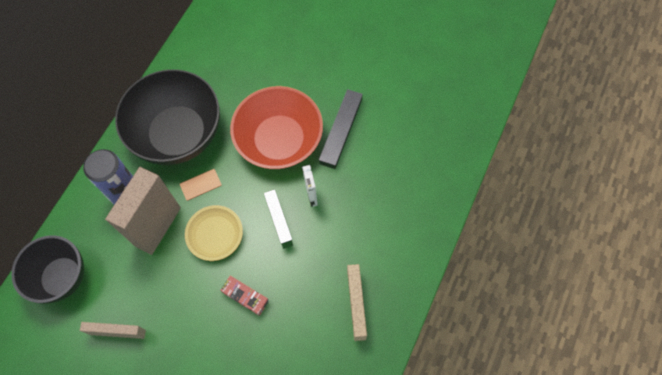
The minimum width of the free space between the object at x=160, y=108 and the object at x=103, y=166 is 2.8 cm.
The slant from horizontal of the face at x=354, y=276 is 0°.
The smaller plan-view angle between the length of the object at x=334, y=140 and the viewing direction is 23°.
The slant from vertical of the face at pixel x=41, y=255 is 24°.
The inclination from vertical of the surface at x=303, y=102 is 35°.
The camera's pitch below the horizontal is 68°.
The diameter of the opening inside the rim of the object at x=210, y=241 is 8.3 cm.
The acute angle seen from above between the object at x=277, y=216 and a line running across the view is 70°.
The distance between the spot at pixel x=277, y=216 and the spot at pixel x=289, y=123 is 18.6 cm.
